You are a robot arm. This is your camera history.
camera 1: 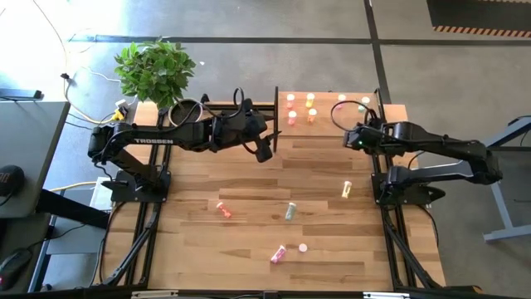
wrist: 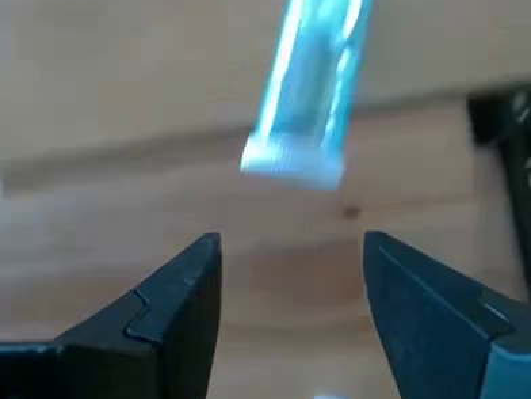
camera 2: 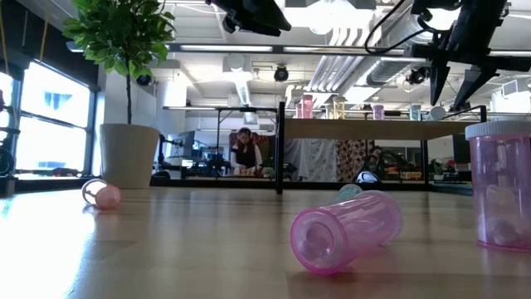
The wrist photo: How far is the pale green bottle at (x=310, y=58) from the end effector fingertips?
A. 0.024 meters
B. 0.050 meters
B. 0.050 meters
